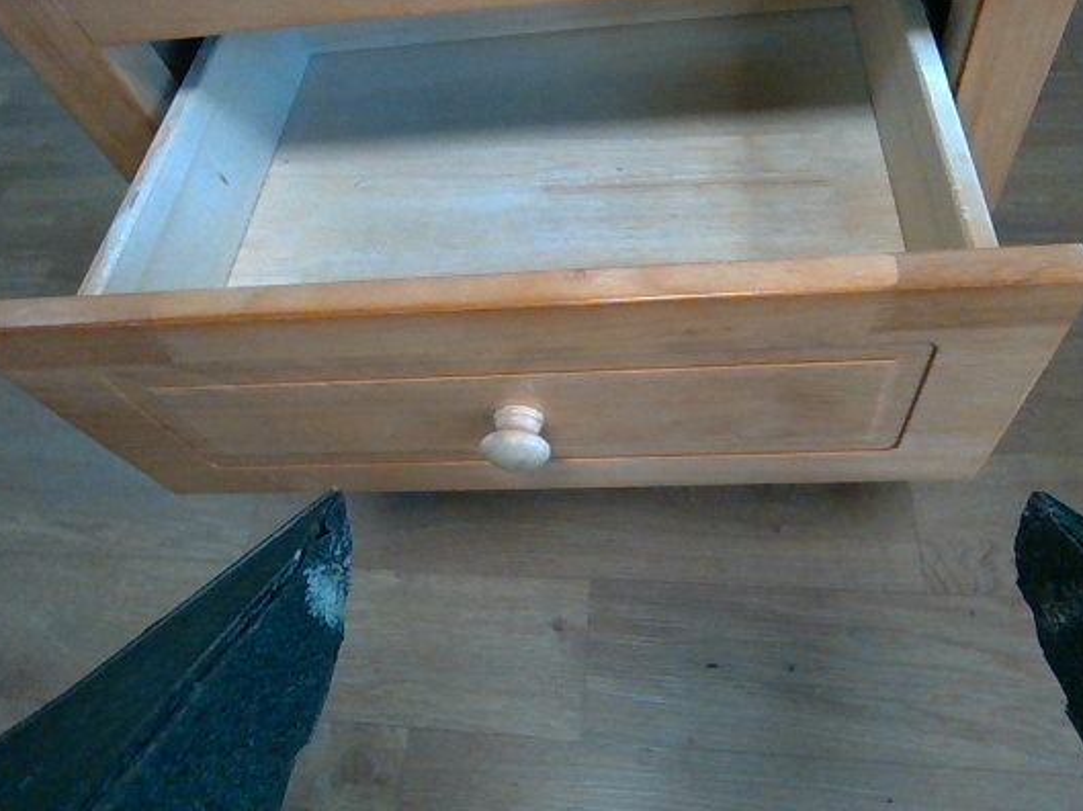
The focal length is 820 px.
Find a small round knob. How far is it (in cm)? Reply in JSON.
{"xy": [514, 435], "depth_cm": 29.9}
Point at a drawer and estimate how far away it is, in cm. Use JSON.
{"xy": [561, 343], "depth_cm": 26.3}
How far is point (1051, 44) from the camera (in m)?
0.331
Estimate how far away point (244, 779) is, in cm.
7.6
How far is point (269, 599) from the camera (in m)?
0.079
